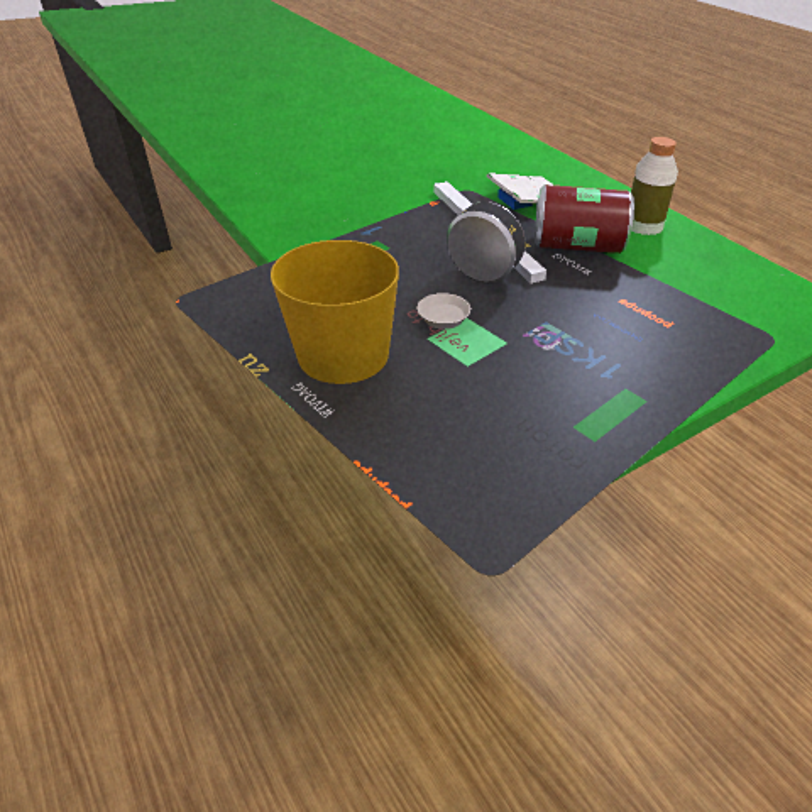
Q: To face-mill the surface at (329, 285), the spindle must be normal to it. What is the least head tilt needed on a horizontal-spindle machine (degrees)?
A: 7°.
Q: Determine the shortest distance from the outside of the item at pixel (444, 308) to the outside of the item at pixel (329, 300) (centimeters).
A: 4.6 centimeters.
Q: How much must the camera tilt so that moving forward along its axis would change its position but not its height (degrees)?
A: 42°.
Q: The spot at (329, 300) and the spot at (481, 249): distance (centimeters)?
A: 18.2 centimeters.
